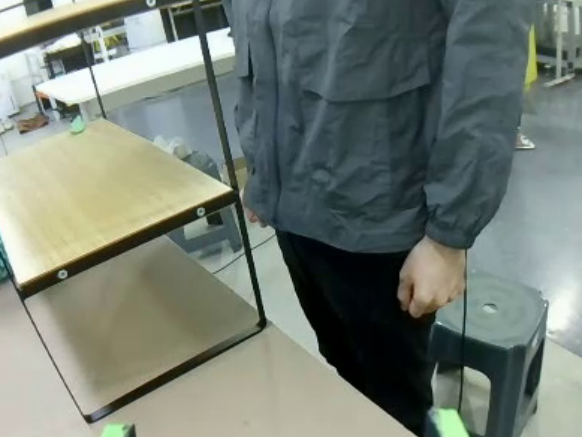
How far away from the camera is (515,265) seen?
1.903 m

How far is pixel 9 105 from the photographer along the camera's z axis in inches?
198.32

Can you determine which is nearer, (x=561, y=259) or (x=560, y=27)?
(x=561, y=259)

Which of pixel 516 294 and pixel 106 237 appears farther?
pixel 516 294

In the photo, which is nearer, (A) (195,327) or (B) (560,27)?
(A) (195,327)

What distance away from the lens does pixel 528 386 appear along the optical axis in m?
1.202

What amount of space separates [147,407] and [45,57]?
5215mm

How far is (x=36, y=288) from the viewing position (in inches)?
15.29

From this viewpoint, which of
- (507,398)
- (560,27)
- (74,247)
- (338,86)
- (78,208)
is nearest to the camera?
(74,247)

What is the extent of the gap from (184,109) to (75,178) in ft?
13.129

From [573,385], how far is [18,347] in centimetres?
142.0

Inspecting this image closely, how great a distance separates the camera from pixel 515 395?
3.585 feet

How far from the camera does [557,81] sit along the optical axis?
3815mm

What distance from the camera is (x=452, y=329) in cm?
112.2

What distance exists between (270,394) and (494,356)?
0.774 meters

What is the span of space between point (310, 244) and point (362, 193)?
17.9 centimetres

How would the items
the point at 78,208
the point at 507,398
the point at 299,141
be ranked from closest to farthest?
the point at 78,208
the point at 299,141
the point at 507,398

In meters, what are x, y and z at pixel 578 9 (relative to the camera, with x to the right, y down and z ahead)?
(2.363, -1.763, 3.787)

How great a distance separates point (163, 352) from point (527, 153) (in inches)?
105.13

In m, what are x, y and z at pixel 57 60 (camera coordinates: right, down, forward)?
(-2.337, -1.657, 4.989)

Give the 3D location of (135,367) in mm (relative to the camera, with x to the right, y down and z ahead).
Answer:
(-160, 151, 522)

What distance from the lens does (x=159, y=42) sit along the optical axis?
547.0cm

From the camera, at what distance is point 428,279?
0.575m
